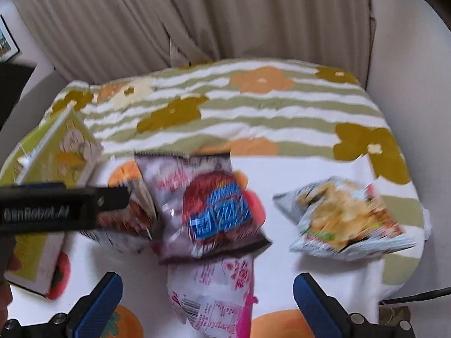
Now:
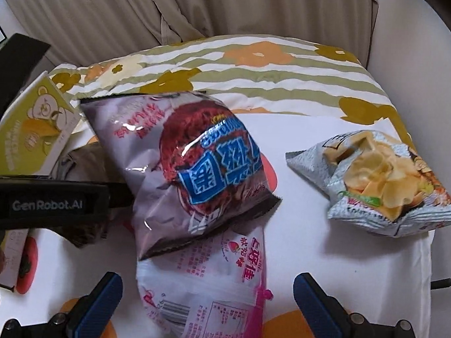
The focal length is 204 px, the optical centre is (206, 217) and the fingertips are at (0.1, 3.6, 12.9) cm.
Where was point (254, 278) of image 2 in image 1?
[244, 287]
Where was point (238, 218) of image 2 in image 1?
[231, 251]
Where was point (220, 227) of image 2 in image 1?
[217, 255]
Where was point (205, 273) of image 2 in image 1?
[210, 283]
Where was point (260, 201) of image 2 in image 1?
[251, 243]
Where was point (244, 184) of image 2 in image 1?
[234, 230]
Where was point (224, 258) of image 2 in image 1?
[223, 273]
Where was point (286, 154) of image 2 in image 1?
[273, 197]
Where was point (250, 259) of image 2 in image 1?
[241, 274]
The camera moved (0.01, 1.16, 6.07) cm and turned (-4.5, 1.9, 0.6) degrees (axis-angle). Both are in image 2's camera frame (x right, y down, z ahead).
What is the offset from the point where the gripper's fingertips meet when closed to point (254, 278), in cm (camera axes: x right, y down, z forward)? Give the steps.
Match in image 1: (244, 287)
Lens distortion: small
With the camera's turn undone = (244, 287) rotated by (4.5, -1.9, -0.6) degrees = (237, 269)
Parallax in x = 237 - 254 = -17 px
Pixels from centre = 237 - 206 = 31 px
Depth = (focal length × move right - pixels from centre × move ahead) / parallax = (204 × 0.01 - 31 × 6.07) / (-17) = (2.04 - 188.17) / (-17) = -186.13 / (-17) = 10.9 cm
Right of the camera ≈ 2.8 cm
Down from the camera ≈ 3.4 cm
From the fingertips = (right, down, depth) - fingertips = (2.8, 3.4, 10.9) - (0.1, 3.6, 12.9) = (2.7, -0.2, -2.0) cm
Is that point where the fingertips would close? maybe
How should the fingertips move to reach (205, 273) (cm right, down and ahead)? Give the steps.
Match in image 1: (210, 283)
Lens distortion: small
With the camera's turn undone = (210, 283) rotated by (4.5, -1.9, -0.6) degrees = (204, 266)
Parallax in y = 266 - 273 = -7 px, too small to triangulate
Depth ≈ 10.5 cm
Right of the camera = (x - centre x) × depth / focal length = (205 - 206) × 10.5 / 204 = -0.1 cm
Down from the camera = (y - centre y) × depth / focal length = (273 - 217) × 10.5 / 204 = 2.9 cm
From the fingertips = (right, down, depth) - fingertips = (-0.1, 2.9, 10.5) - (0.1, 3.6, 12.9) = (-0.2, -0.7, -2.4) cm
Is that point where the fingertips would close? maybe
